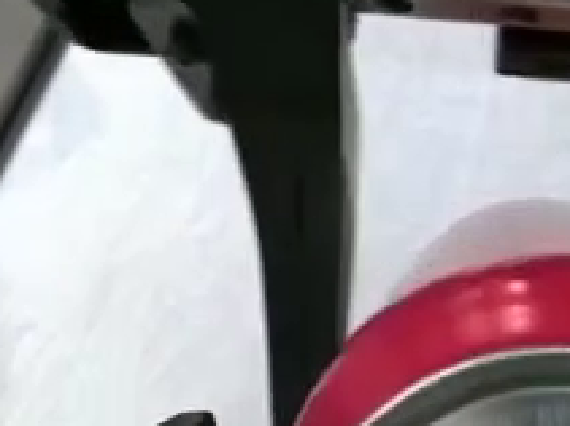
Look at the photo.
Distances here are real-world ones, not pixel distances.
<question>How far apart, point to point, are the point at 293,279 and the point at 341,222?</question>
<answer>Approximately 0.4 in.</answer>
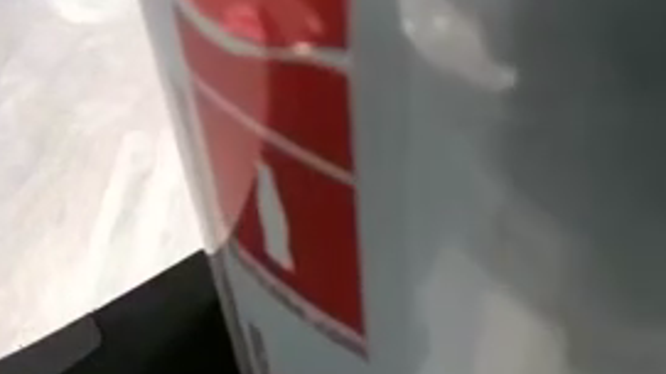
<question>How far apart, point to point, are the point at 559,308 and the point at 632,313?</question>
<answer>Approximately 0.2 in.</answer>
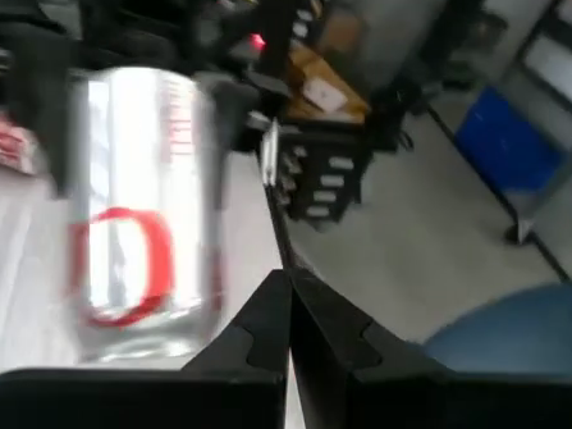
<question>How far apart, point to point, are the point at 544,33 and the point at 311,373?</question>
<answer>Approximately 121.0 in.</answer>
